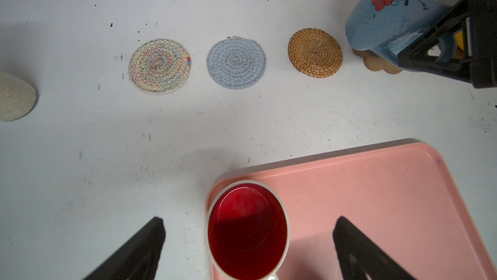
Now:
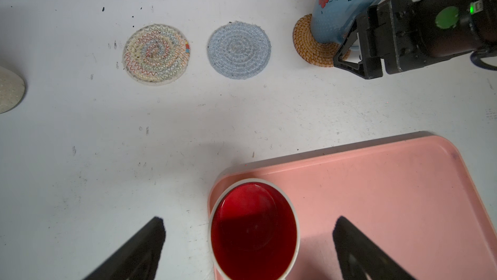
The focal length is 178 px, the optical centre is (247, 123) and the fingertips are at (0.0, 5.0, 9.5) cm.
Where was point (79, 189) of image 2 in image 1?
[84, 192]
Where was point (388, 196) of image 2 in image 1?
[376, 200]
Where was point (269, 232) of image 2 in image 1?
[263, 233]
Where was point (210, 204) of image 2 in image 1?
[208, 206]
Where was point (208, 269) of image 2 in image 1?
[205, 269]
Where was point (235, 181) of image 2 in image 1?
[231, 183]
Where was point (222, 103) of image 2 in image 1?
[220, 111]
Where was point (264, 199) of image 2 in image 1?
[259, 201]
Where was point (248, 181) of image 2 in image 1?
[244, 183]
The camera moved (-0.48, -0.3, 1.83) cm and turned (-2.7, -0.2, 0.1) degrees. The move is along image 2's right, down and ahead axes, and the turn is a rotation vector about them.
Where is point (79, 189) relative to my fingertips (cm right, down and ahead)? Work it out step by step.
Same point in image 1: (84, 192)
Lens distortion: small
Corrected for the turn = (84, 192) rotated by (2.7, 0.2, -0.1) degrees = (88, 183)
Disparity in x = 88 - 79 = 9 px, too small to triangulate
Depth by eye ≈ 23.5 cm
Right of the camera ≈ -22.3 cm
Down from the camera ≈ 8.2 cm
From the fingertips = (right, down, depth) - fingertips = (-22.3, 8.2, 23.5) - (0.0, 5.0, 9.5) = (-22.3, 3.2, 14.0) cm
If I closed now, would that point be between the fingertips? no
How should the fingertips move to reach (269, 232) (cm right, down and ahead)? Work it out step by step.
Same point in image 1: (263, 233)
Lens distortion: small
Corrected for the turn = (263, 233) rotated by (2.7, 0.2, -0.1) degrees = (263, 222)
Disparity in y = 222 - 232 = -10 px
Pixels from centre = 222 - 123 = 99 px
Depth = (focal length × move down - pixels from centre × move ahead) / disparity = (178 × (-0.3) - 99 × 1.83) / (-10) = (-53.4 - 181.17) / (-10) = -234.57 / (-10) = 23.5 cm
Right of the camera ≈ 2.9 cm
Down from the camera ≈ 13.4 cm
From the fingertips = (right, down, depth) - fingertips = (2.9, 13.4, 23.5) - (0.0, 5.0, 9.5) = (2.9, 8.4, 14.0) cm
If I closed now, would that point be between the fingertips? no
